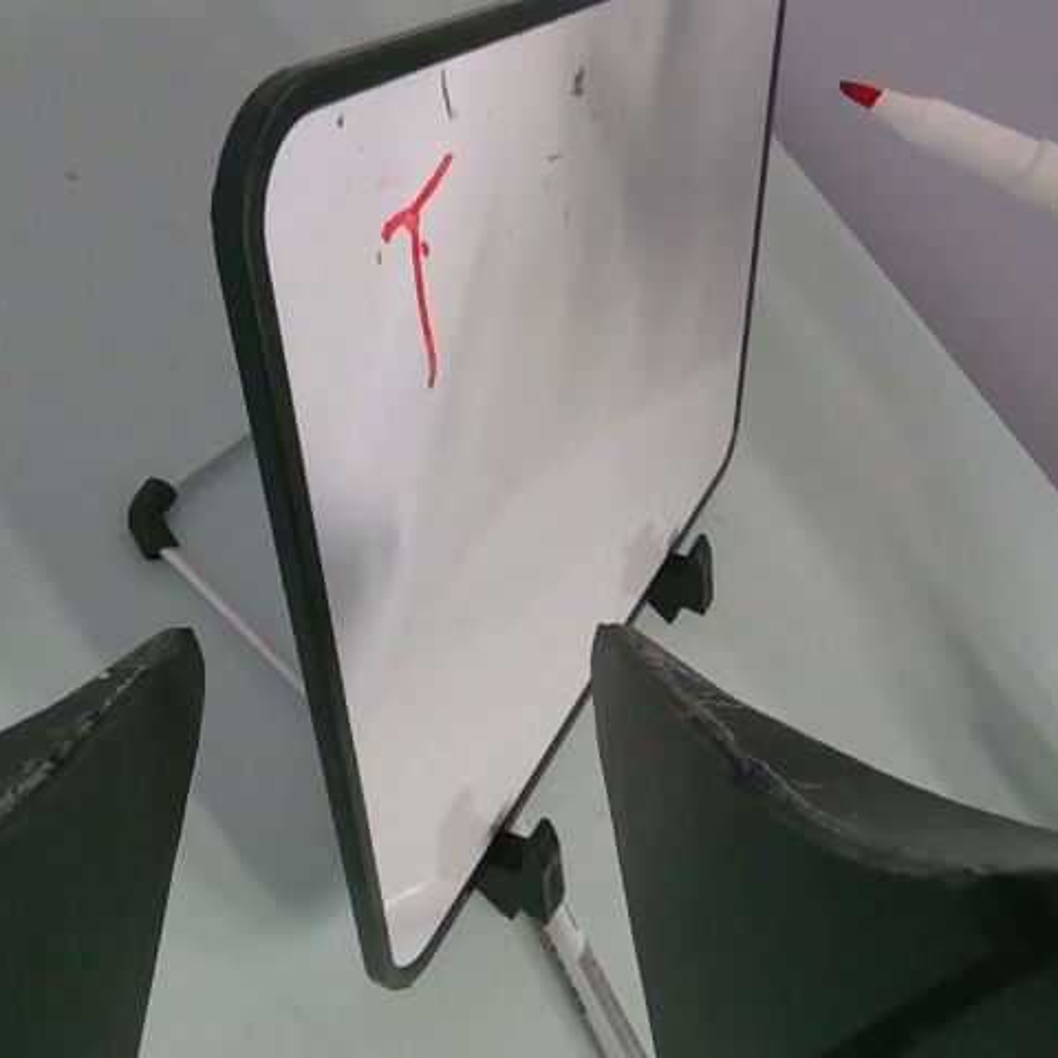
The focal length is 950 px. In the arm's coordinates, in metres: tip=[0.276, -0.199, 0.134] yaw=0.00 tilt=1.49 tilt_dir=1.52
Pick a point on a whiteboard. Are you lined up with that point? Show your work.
Whiteboard: at (486, 214)
Where the gripper would land, going straight down: (323, 717)
Error right in the image ~ 0.007 m
Error up in the image ~ 0.083 m
Image right, in the arm's axes = (cos(yaw), sin(yaw)) = (cos(0.00), sin(0.00)) = (1.000, 0.000)
Image up, in the arm's axes = (-sin(yaw), cos(yaw)) = (0.000, 1.000)
Move = error right * image right + error up * image up = 0.007 * (1.000, 0.000) + 0.083 * (0.000, 1.000) = (0.007, 0.083) m
Goal = tip + move = (0.276, -0.199) + (0.007, 0.083) = (0.283, -0.116) m
Distance to move = sqrt(0.007**2 + 0.083**2) = 0.083 m
Lined up (within 0.02 m)? 0.083 >= 0.02, so no
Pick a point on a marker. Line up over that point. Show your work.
Marker: at (1056, 177)
Where the gripper would land, going straight down: (323, 717)
Error right in the image ~ 0.087 m
Error up in the image ~ 0.074 m
Image right, in the arm's axes = (cos(yaw), sin(yaw)) = (cos(0.00), sin(0.00)) = (1.000, 0.000)
Image up, in the arm's axes = (-sin(yaw), cos(yaw)) = (0.000, 1.000)
Move = error right * image right + error up * image up = 0.087 * (1.000, 0.000) + 0.074 * (0.000, 1.000) = (0.087, 0.074) m
Goal = tip + move = (0.276, -0.199) + (0.087, 0.074) = (0.363, -0.125) m
Distance to move = sqrt(0.087**2 + 0.074**2) = 0.114 m
Lined up to begin with (within 0.02 m)? 0.114 >= 0.02, so no
